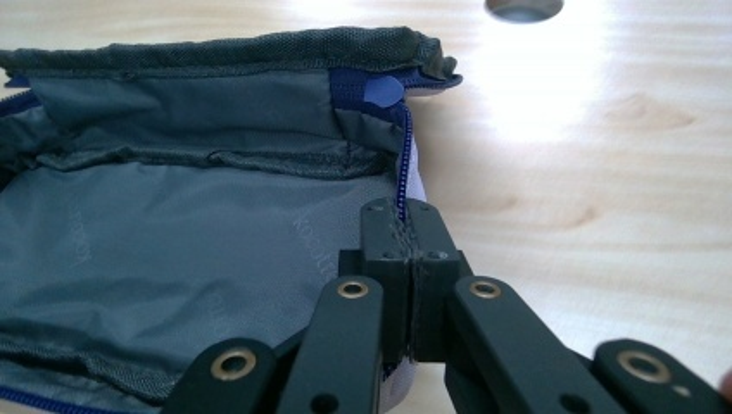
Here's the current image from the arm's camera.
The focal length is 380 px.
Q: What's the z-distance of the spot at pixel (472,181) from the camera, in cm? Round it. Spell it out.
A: Eighteen centimetres
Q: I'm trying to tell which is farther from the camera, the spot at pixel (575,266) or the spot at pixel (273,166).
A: The spot at pixel (273,166)
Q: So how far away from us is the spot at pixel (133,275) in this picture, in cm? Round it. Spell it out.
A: Seventeen centimetres
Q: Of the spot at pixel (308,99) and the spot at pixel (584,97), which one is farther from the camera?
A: The spot at pixel (584,97)
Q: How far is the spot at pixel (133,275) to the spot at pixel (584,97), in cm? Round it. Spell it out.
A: Twenty-four centimetres
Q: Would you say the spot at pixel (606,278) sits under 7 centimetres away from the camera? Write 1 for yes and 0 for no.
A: 0
